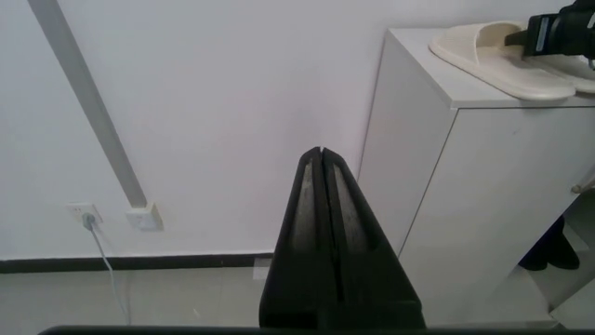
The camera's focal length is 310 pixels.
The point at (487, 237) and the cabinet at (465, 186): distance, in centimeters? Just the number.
14.2
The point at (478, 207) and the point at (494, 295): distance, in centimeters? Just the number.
46.9
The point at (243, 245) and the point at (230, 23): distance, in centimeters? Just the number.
54.1
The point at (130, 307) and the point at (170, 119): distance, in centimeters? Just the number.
52.7
